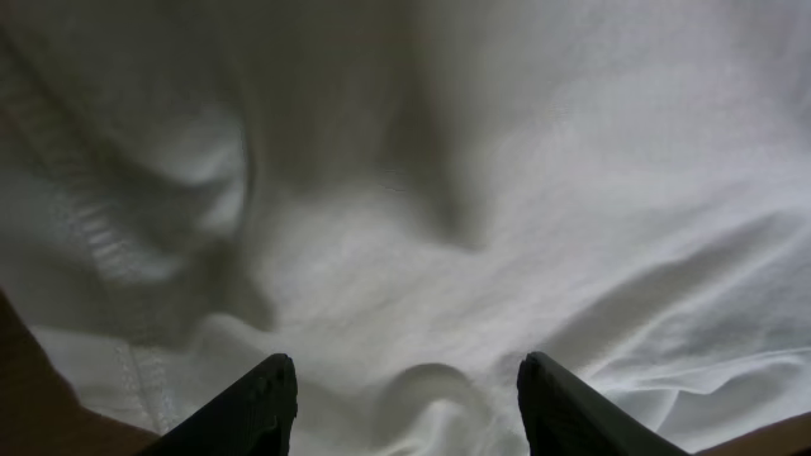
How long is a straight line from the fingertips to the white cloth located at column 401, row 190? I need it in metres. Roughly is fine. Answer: 0.04 metres
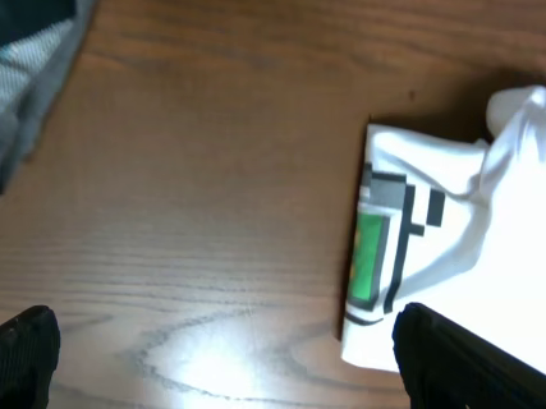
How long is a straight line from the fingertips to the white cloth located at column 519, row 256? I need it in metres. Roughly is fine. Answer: 0.26 metres
